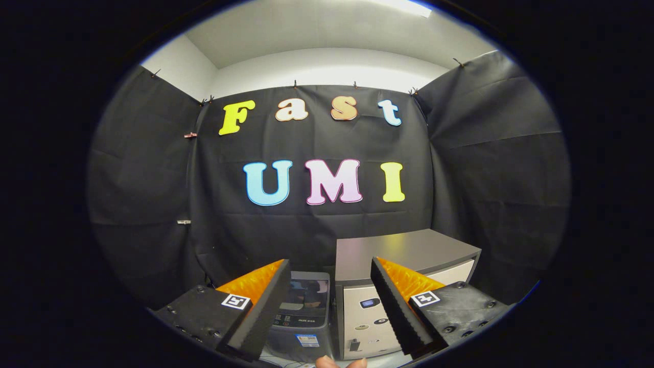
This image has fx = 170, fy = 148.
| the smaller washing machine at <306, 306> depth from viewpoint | 437 millimetres |
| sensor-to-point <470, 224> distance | 735 millimetres |
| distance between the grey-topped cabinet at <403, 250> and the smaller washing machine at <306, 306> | 391 millimetres |
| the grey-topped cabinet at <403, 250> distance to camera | 417 millimetres |
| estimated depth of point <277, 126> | 1048 millimetres |
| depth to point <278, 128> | 1047 millimetres |
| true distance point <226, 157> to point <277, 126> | 435 millimetres |
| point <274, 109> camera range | 1058 millimetres |
